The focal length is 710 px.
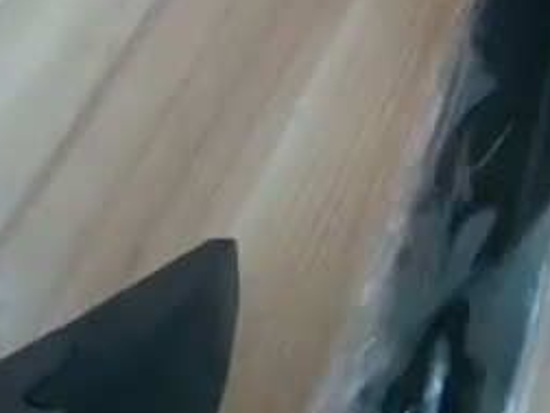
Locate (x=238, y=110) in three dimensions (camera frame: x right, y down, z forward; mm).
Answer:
(-7, -19, 139)

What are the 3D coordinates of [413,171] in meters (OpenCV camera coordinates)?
(0.028, -0.007, 0.142)

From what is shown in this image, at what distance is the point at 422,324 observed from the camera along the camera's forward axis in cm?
13.3

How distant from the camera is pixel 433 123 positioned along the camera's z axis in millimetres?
146

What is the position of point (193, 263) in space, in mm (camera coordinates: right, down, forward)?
(-10, 7, 97)

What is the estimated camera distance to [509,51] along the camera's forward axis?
15.4 centimetres

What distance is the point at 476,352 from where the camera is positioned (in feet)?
0.437

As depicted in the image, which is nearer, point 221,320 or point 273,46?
point 221,320

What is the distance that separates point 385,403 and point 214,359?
0.045 meters

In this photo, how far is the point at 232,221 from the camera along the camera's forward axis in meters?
0.133

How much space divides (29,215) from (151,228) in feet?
0.067

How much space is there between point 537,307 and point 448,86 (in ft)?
0.163

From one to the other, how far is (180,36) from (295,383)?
2.76 inches

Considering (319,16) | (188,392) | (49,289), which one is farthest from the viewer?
(319,16)

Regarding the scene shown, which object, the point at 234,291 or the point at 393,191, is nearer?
the point at 234,291

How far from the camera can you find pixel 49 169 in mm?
131

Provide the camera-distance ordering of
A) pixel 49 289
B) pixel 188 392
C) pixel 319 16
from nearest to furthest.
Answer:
1. pixel 188 392
2. pixel 49 289
3. pixel 319 16

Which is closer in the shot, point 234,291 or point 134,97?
point 234,291

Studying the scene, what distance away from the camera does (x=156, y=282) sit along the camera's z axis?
0.090 m

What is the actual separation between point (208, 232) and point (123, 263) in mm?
15

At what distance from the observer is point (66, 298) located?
0.410 ft

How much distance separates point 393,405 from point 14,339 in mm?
65

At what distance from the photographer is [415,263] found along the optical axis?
136 millimetres
